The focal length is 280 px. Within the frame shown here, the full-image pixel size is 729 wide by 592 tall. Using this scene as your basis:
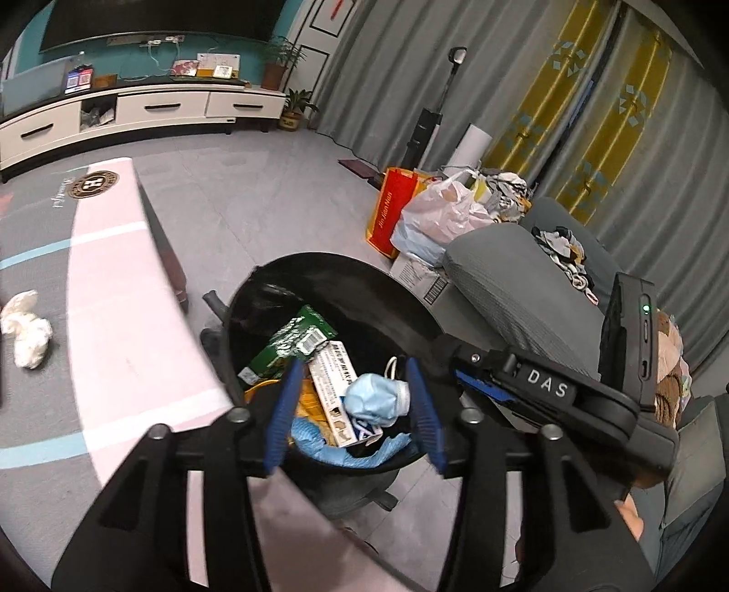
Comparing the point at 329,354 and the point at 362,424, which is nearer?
the point at 362,424

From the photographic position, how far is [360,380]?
0.961 ft

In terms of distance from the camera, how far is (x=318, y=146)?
1980 mm

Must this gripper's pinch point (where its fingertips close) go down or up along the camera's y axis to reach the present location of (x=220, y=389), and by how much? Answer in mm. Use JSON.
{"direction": "down", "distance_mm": 32}

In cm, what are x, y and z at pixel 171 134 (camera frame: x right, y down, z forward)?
(-114.6, -100.3, 127.8)

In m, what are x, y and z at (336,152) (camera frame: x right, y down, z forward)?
(-0.134, -1.118, 2.029)

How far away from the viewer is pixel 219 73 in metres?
1.283

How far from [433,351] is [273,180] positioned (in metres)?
1.377

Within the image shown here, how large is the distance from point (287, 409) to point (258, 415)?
0.041 feet

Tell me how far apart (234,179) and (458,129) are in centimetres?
141.7

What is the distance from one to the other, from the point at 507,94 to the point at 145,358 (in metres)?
2.010

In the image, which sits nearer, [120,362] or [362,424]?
[120,362]

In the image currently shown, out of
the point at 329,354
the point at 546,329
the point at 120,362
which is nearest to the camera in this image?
the point at 120,362

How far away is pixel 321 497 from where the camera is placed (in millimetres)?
269

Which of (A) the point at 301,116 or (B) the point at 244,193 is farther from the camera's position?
(A) the point at 301,116

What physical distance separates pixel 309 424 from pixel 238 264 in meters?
0.706

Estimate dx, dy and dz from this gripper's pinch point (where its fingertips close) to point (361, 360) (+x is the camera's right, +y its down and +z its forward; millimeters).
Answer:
(11, 55, 235)

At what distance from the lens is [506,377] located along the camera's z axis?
0.118 metres

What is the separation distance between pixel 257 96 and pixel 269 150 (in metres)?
0.452

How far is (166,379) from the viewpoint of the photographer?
15.7cm

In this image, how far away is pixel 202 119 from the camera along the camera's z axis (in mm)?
1354

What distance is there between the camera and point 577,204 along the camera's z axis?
3.892 feet

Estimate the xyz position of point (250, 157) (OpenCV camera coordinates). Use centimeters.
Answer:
(-59.8, -78.9, 142.3)

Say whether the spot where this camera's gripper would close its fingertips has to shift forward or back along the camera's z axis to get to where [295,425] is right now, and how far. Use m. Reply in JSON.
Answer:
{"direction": "forward", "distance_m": 0.111}

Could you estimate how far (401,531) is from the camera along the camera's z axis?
1.521ft

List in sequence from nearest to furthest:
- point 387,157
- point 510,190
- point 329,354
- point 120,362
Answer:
point 120,362, point 329,354, point 510,190, point 387,157

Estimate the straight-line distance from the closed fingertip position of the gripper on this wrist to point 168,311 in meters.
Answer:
0.162
